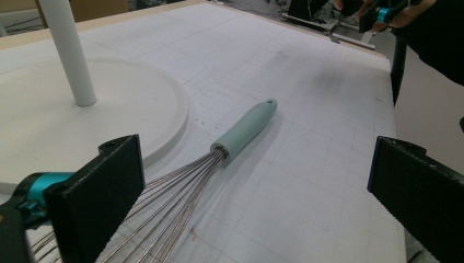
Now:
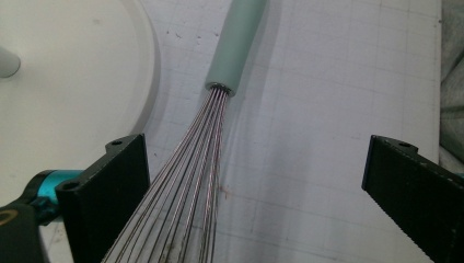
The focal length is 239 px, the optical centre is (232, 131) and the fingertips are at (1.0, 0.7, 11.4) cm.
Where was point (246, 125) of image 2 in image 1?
[232, 189]
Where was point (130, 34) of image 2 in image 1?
[172, 110]
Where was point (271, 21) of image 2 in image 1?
[271, 134]
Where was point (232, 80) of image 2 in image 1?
[232, 149]
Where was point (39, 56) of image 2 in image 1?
[109, 102]
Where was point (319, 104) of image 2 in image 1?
[295, 194]
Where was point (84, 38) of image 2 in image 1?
[143, 104]
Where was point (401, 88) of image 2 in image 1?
[367, 204]
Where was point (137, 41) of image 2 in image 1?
[175, 114]
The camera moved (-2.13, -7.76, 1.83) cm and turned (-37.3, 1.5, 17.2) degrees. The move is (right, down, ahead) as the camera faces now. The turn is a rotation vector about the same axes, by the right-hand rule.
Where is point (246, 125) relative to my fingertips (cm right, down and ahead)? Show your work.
Same point in image 1: (232, 189)
Lens distortion: small
Corrected for the turn = (232, 189) rotated by (37.3, -1.5, -17.2) degrees = (219, 27)
Disparity in y = 27 - 125 = -98 px
Pixels from centre = 27 - 131 = -104 px
Depth = (focal length · move down - pixels from centre · move ahead) / disparity = (239 · (-7.76) - (-104) · 1.83) / (-98) = (-1854.64 - (-190.32)) / (-98) = -1664.32 / (-98) = 17.0 cm
Right of the camera = (x - centre x) · depth / focal length = (246 - 232) · 17.0 / 239 = 1.0 cm
Down from the camera = (y - centre y) · depth / focal length = (125 - 131) · 17.0 / 239 = -0.4 cm
Offset = (right, down, depth) - fingertips = (1.0, -0.4, 17.0) - (1.0, 0.7, 11.4) = (0.0, -1.1, 5.6) cm
Between the fingers? no
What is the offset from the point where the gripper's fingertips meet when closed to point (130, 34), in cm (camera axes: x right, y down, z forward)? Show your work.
Same point in image 1: (172, 110)
Lens distortion: small
Corrected for the turn = (172, 110) rotated by (37.3, -1.5, -17.2) degrees = (112, -54)
Disparity in y = -54 - 34 = -88 px
Pixels from centre = -54 - 131 = -185 px
Depth = (focal length · move down - pixels from centre · move ahead) / disparity = (239 · (-7.76) - (-185) · 1.83) / (-88) = (-1854.64 - (-338.55)) / (-88) = -1516.09 / (-88) = 17.2 cm
Right of the camera = (x - centre x) · depth / focal length = (130 - 232) · 17.2 / 239 = -7.3 cm
Down from the camera = (y - centre y) · depth / focal length = (34 - 131) · 17.2 / 239 = -7.0 cm
Offset = (right, down, depth) - fingertips = (-7.3, -7.0, 17.2) - (1.0, 0.7, 11.4) = (-8.3, -7.7, 5.8) cm
Between the fingers? no
